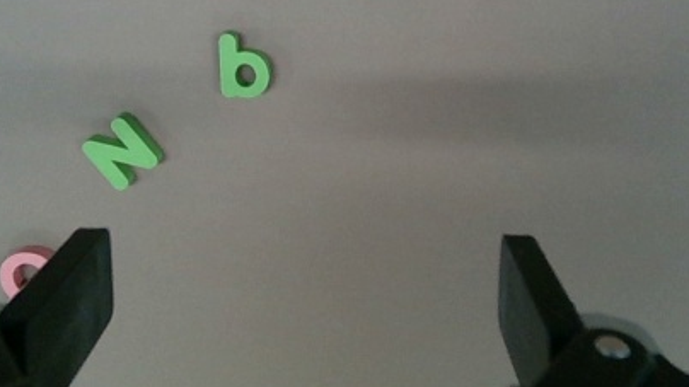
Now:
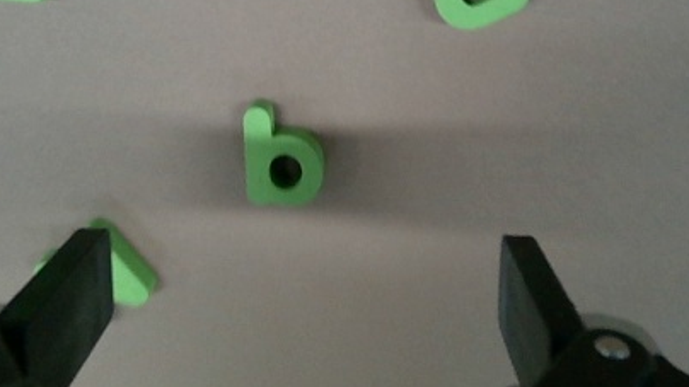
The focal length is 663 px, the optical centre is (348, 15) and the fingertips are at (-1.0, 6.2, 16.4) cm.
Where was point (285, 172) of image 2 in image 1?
[246, 75]
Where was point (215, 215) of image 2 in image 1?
[200, 106]
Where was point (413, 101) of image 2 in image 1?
[324, 29]
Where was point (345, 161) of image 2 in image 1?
[284, 68]
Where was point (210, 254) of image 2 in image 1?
[197, 134]
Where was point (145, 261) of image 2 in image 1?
[154, 140]
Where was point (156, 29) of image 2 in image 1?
out of view
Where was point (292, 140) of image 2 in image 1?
[250, 55]
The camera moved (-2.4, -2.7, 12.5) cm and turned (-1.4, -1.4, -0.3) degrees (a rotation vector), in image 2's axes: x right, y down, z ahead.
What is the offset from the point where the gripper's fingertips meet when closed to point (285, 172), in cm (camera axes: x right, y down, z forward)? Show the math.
Same point in image 1: (246, 75)
Lens distortion: small
With the camera's turn undone = (246, 75) rotated by (1.4, 1.4, 0.3) degrees = (262, 58)
Disparity in y = 58 − 172 = -114 px
Pixels from centre = 58 − 15 = 43 px
Depth = (focal length × move down − pixels from centre × move ahead) / disparity = (663 × (-2.7) − 43 × 12.5) / (-114) = (-1790.1 − 537.5) / (-114) = -2327.6 / (-114) = 20.4 cm
Right of the camera = (x − centre x) × depth / focal length = (285 − 348) × 20.4 / 663 = -1.9 cm
Down from the camera = (y − centre y) × depth / focal length = (172 − 15) × 20.4 / 663 = 4.8 cm
From the fingertips = (right, down, depth) − fingertips = (-1.9, 4.8, 20.4) − (-1.0, 6.2, 16.4) = (-0.9, -1.4, 4.0) cm
Between the fingers? no
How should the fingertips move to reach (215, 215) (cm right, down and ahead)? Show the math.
Same point in image 1: (200, 106)
Lens distortion: small
With the camera's turn undone = (200, 106) rotated by (1.4, 1.4, 0.3) degrees = (217, 88)
Disparity in y = 88 − 215 = -127 px
Pixels from centre = 88 − 15 = 73 px
Depth = (focal length × move down − pixels from centre × move ahead) / disparity = (663 × (-2.7) − 73 × 12.5) / (-127) = (-1790.1 − 912.5) / (-127) = -2702.6 / (-127) = 21.3 cm
Right of the camera = (x − centre x) × depth / focal length = (215 − 348) × 21.3 / 663 = -4.3 cm
Down from the camera = (y − centre y) × depth / focal length = (215 − 15) × 21.3 / 663 = 6.4 cm
From the fingertips = (right, down, depth) − fingertips = (-4.3, 6.4, 21.3) − (-1.0, 6.2, 16.4) = (-3.3, 0.2, 4.9) cm
Between the fingers? no
